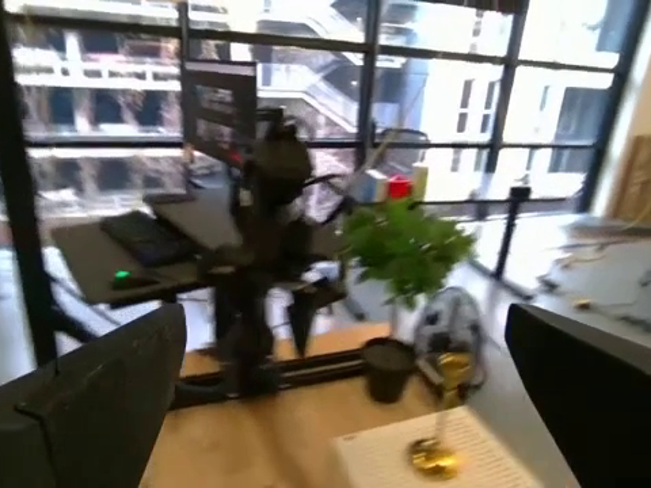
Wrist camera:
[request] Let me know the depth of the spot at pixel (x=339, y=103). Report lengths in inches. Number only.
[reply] 155.5
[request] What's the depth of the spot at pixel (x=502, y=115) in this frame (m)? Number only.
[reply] 4.673
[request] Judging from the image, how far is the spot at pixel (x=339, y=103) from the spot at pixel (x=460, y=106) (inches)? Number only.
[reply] 52.4
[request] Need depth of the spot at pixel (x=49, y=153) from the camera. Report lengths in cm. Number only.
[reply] 335.3
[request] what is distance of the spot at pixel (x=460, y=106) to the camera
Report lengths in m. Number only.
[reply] 4.447
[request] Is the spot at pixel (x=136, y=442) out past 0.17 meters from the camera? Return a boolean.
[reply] false
